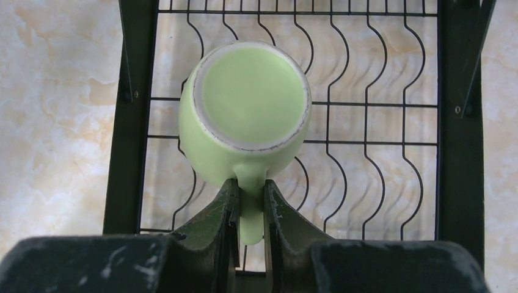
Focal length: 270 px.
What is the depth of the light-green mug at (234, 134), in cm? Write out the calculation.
True size ≈ 5.9 cm
Endpoints: (179, 111), (292, 159)
Size in pixels = √((292 - 179)² + (159 - 111)²) = 123 px
Distance from the camera = focal length · true size / size in pixels = 270 · 5.9 / 123 = 13.0 cm
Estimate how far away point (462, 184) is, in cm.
20.6
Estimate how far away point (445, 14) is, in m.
0.241
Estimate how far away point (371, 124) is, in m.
0.271
